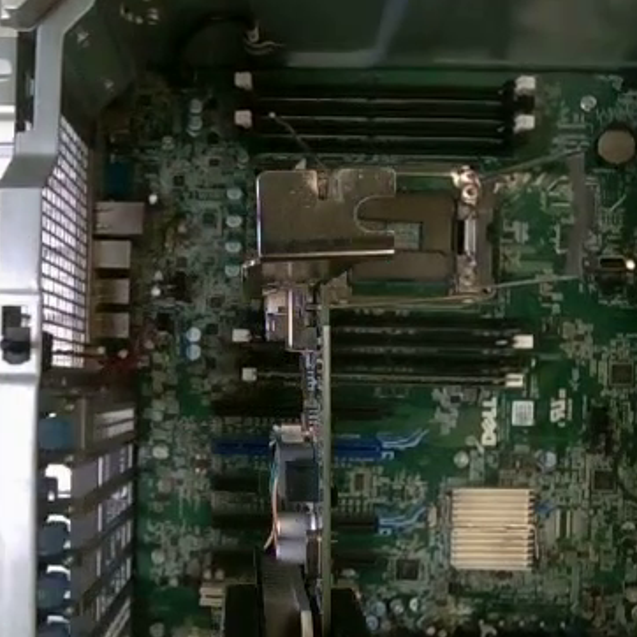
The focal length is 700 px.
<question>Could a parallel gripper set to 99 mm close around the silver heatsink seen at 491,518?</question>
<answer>yes</answer>
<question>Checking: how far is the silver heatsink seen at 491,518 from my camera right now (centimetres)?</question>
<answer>Around 37.0 cm.</answer>
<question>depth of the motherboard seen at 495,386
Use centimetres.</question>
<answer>About 37.1 cm.</answer>
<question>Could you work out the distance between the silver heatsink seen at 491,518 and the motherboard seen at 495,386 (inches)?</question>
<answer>My estimate is 2.8 in.</answer>
